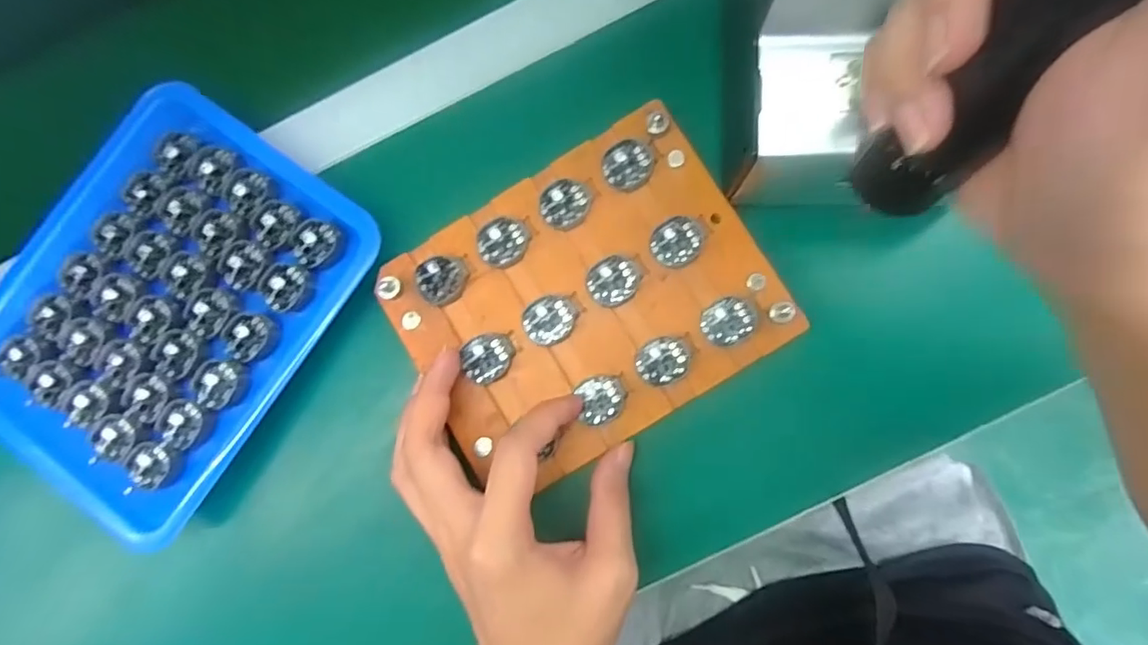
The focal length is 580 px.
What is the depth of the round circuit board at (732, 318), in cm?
29.7
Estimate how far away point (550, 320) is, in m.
0.303
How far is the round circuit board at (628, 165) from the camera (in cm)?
31.0
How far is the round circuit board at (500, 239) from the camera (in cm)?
31.1
